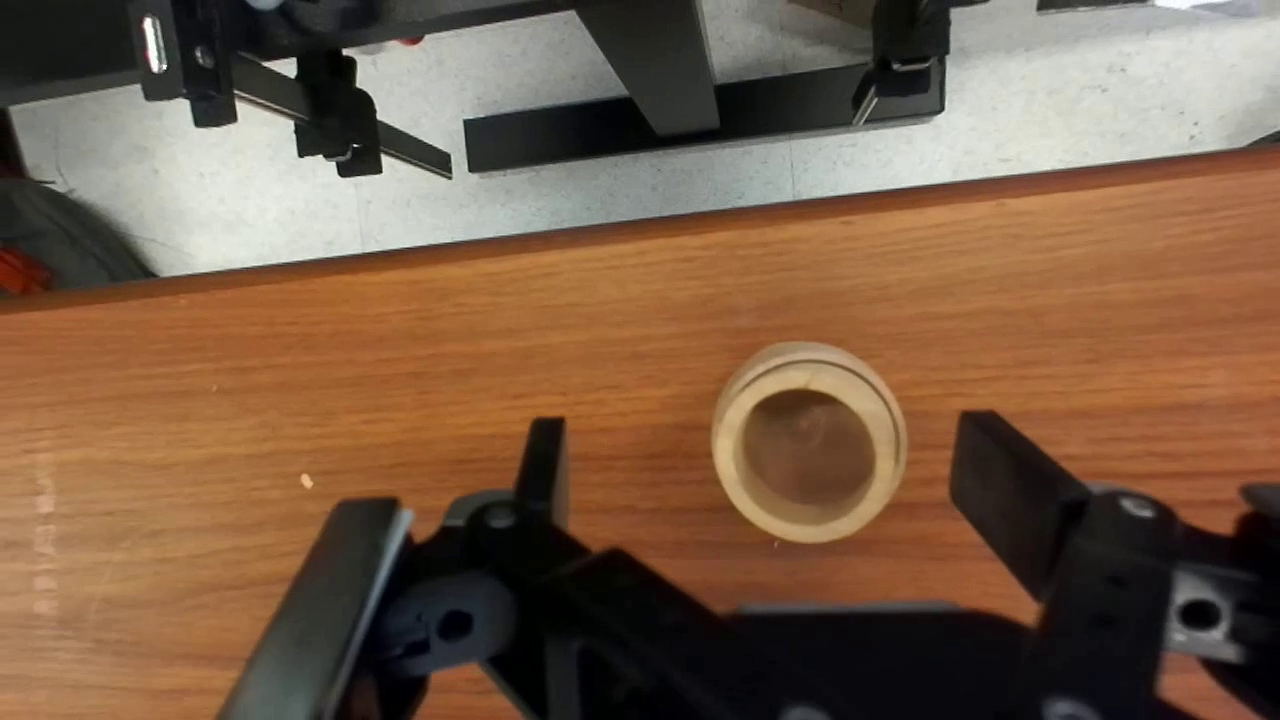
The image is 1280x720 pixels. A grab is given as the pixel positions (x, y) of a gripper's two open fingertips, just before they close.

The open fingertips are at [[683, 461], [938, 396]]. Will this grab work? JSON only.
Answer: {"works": true}

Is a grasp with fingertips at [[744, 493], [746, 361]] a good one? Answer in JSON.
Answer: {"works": false, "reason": "finger_hits_object"}

